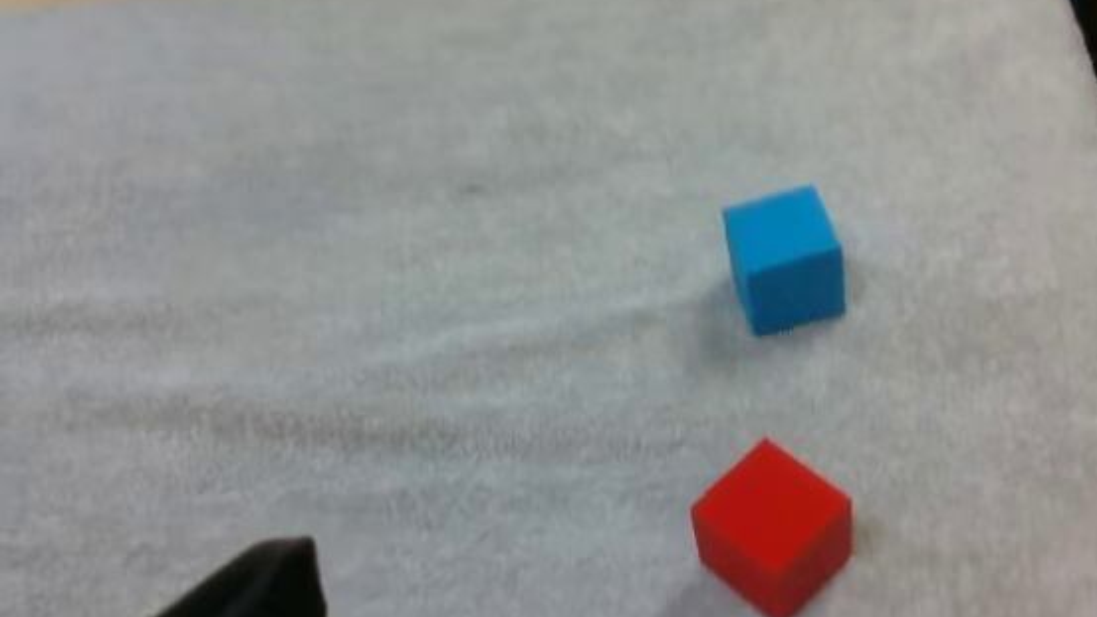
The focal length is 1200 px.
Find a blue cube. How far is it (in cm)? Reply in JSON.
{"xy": [782, 241], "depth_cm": 48.2}
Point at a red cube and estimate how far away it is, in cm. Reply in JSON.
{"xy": [774, 522], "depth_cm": 40.7}
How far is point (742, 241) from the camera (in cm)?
48.6
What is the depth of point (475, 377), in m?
0.51
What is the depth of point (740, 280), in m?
0.49
